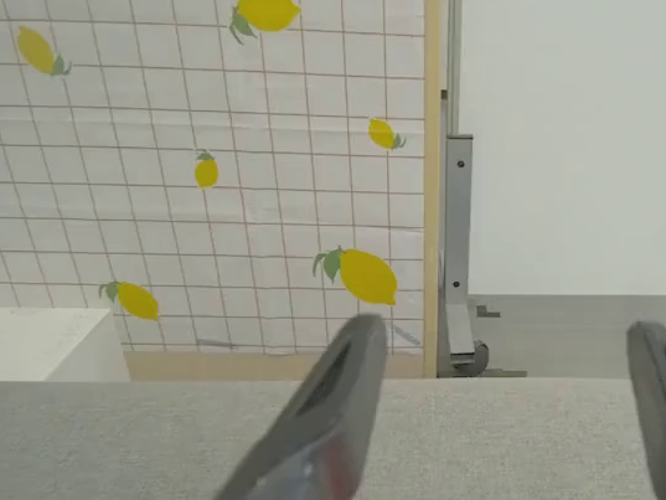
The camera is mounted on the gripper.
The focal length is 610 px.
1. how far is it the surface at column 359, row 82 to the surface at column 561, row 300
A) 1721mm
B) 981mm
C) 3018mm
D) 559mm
D
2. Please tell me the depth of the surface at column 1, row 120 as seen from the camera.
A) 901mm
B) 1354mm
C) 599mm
A
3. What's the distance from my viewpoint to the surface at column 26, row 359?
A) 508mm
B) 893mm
B
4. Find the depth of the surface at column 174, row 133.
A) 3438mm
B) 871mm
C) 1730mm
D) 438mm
B
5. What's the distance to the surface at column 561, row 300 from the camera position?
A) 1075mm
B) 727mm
A
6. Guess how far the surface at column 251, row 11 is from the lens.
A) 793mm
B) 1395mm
A
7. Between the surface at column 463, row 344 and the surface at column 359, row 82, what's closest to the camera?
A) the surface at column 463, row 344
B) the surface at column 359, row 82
B
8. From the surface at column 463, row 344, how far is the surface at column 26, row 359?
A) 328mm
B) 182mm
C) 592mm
C
